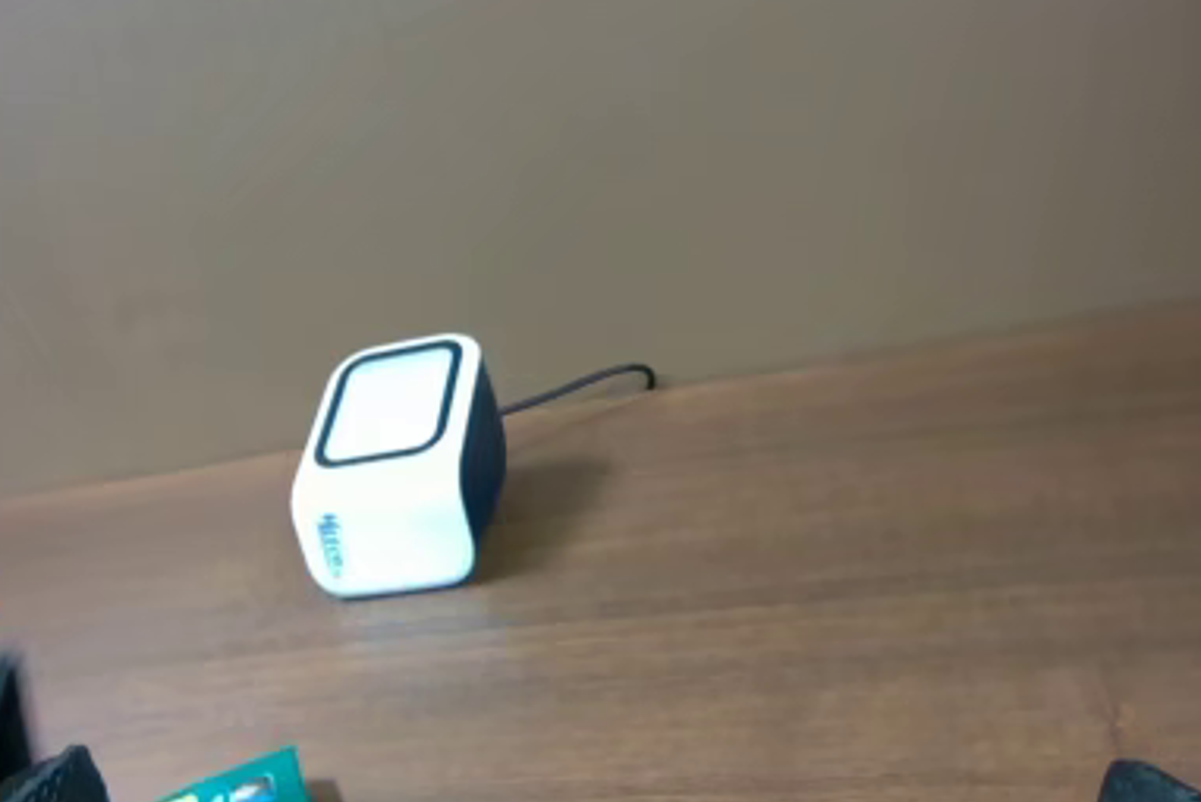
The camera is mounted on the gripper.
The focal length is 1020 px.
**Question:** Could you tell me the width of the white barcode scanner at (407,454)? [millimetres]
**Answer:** 103

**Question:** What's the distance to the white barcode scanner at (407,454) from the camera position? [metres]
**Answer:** 0.491

